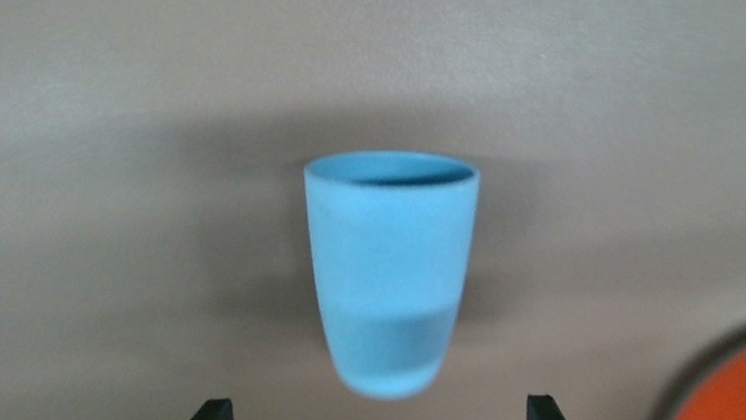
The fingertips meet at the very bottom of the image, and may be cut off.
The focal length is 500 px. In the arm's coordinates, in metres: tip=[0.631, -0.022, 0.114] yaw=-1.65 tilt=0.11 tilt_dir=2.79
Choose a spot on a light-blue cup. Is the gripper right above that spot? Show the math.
Light-blue cup: at (388, 275)
Spot straight below the gripper: (392, 330)
Error right in the image ≈ -0.001 m
Error up in the image ≈ 0.026 m
Image right, in the arm's axes = (cos(yaw), sin(yaw)) = (cos(-1.65), sin(-1.65)) = (-0.079, -0.997)
Image up, in the arm's axes = (-sin(yaw), cos(yaw)) = (0.997, -0.079)
Move = error right × image right + error up × image up = -0.001 × (-0.079, -0.997) + 0.026 × (0.997, -0.079) = (0.026, -0.001) m
Goal = tip + move = (0.631, -0.022) + (0.026, -0.001) = (0.657, -0.023) m
Length of the move = √(0.026² + (-0.001)²) = 0.026 m
Lined up (within 0.02 m)? 0.026 ≥ 0.02, so no
